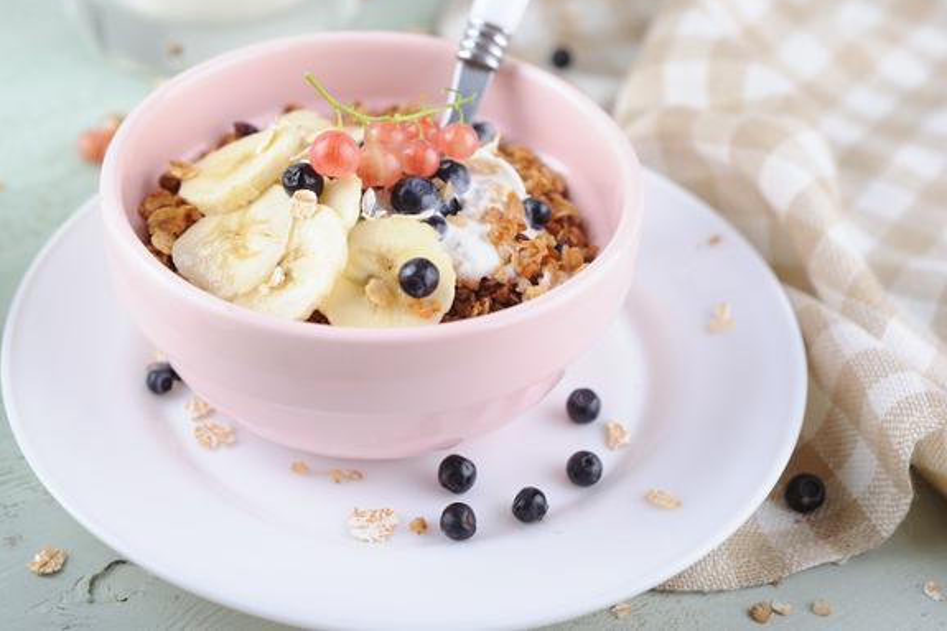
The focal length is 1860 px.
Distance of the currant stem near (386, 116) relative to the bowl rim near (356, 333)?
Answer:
4.1 inches
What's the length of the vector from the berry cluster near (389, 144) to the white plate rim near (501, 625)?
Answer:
5.1 inches
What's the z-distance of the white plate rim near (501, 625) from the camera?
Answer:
16.4 inches
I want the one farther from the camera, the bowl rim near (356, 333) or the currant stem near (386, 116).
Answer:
The currant stem
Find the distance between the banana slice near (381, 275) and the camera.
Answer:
17.9 inches
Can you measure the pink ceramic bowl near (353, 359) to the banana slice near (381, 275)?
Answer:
1.4 inches
